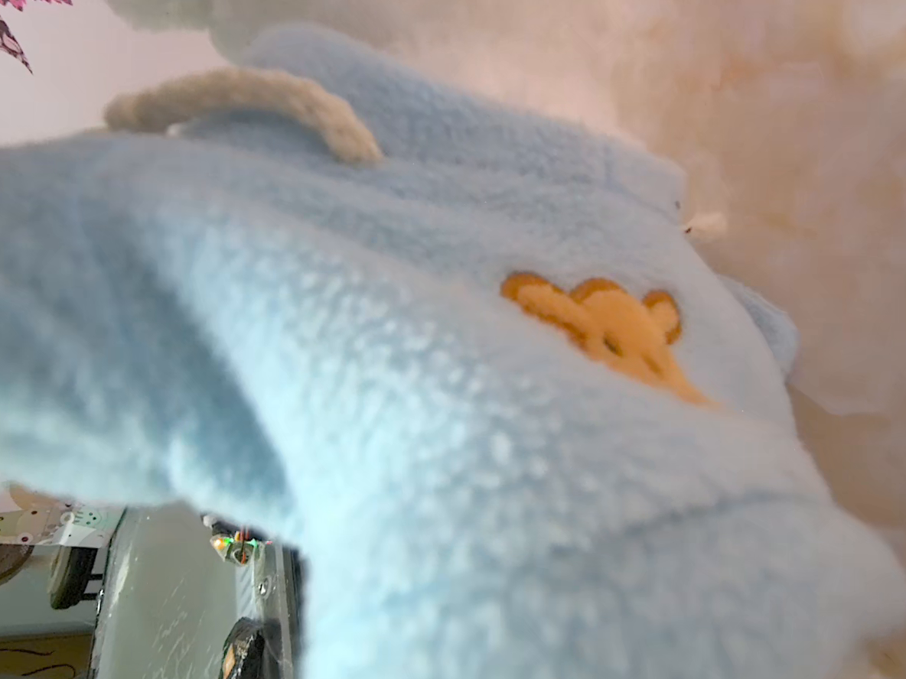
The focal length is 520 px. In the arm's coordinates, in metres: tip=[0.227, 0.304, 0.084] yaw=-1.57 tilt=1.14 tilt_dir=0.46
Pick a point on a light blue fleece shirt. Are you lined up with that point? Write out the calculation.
Light blue fleece shirt: pixel (526, 617)
Where the gripper would land if lowered straight down: (714, 583)
Offset right in the picture ~ 0.044 m (as if seen from straight overhead; perspective puts the point's pixel left of the landing spot)
Offset up in the picture ~ -0.001 m
Picture right, in the arm's axes = (cos(yaw), sin(yaw)) = (cos(-1.57), sin(-1.57)) = (0.001, -1.000)
Picture up, in the arm's axes = (-sin(yaw), cos(yaw)) = (1.000, 0.001)
Move = offset right * picture right + offset up * picture up = 0.044 * (0.001, -1.000) + (-0.001) * (1.000, 0.001) = (-0.001, -0.044) m
Goal = tip + move = (0.227, 0.304) + (-0.001, -0.044) = (0.226, 0.260) m
Distance to move = sqrt((-0.001)**2 + (-0.044)**2) = 0.044 m
Lined up (within 0.02 m)? 0.044 >= 0.02, so no
